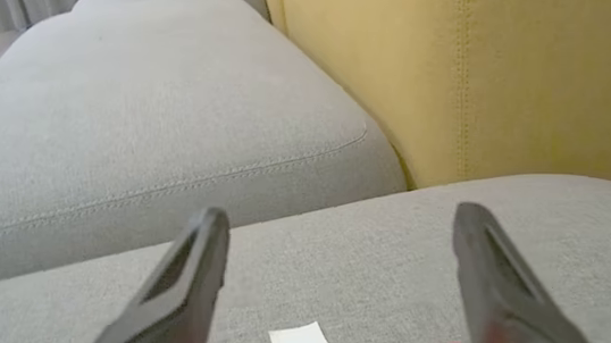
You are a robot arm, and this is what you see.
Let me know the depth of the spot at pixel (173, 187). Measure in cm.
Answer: About 53.8 centimeters.
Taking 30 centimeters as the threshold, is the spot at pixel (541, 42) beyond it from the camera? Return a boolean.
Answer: True
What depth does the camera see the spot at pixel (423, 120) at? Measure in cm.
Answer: It's about 56.5 centimeters away.
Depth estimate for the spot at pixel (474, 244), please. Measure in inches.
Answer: That's 3.8 inches.
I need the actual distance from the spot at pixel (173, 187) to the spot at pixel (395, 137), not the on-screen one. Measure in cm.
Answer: Looks like 25.1 centimeters.
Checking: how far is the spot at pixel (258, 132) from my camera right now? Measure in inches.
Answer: Looks like 23.0 inches.
